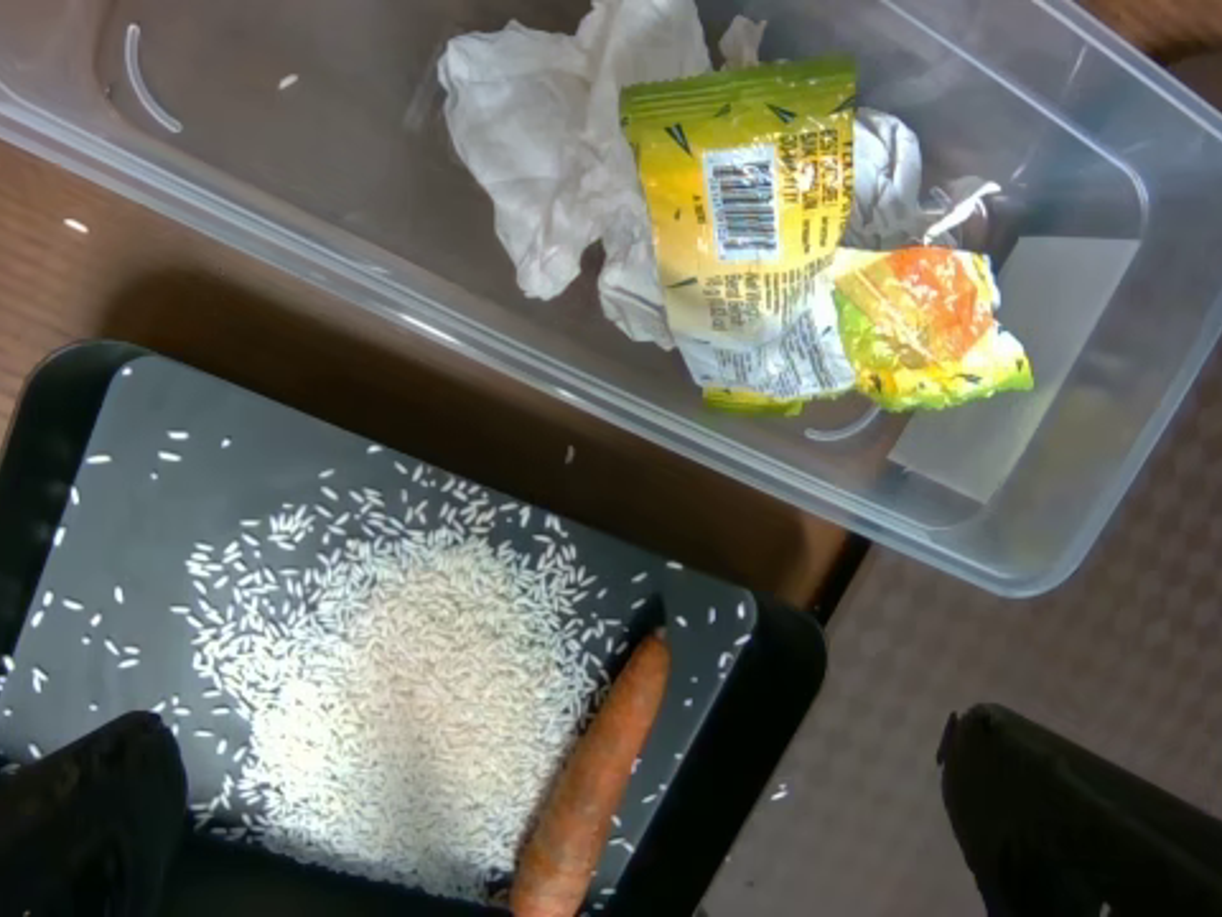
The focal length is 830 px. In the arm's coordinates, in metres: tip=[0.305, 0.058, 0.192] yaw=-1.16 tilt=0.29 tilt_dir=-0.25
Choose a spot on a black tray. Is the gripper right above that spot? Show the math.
Black tray: at (110, 393)
Where the gripper would land: (448, 427)
Error right in the image ≈ -0.109 m
Error up in the image ≈ 0.014 m
Image right, in the arm's axes = (cos(yaw), sin(yaw)) = (cos(-1.16), sin(-1.16)) = (0.399, -0.917)
Image up, in the arm's axes = (-sin(yaw), cos(yaw)) = (0.917, 0.399)
Move = error right × image right + error up × image up = -0.109 × (0.399, -0.917) + 0.014 × (0.917, 0.399) = (-0.031, 0.106) m
New position = tip + move = (0.305, 0.058) + (-0.031, 0.106) = (0.274, 0.164) m
Distance to move = √((-0.031)² + 0.106²) = 0.110 m
Lined up (within 0.02 m)? 0.110 ≥ 0.02, so no
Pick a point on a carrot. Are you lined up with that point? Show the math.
Carrot: at (568, 836)
Where the gripper would land: (448, 427)
Error right in the image ≈ 0.041 m
Error up in the image ≈ -0.154 m
Image right, in the arm's axes = (cos(yaw), sin(yaw)) = (cos(-1.16), sin(-1.16)) = (0.399, -0.917)
Image up, in the arm's axes = (-sin(yaw), cos(yaw)) = (0.917, 0.399)
Move = error right × image right + error up × image up = 0.041 × (0.399, -0.917) + (-0.154) × (0.917, 0.399) = (-0.125, -0.099) m
New position = tip + move = (0.305, 0.058) + (-0.125, -0.099) = (0.180, -0.041) m
Distance to move = √((-0.125)² + (-0.099)²) = 0.159 m
Lined up (within 0.02 m)? 0.159 ≥ 0.02, so no
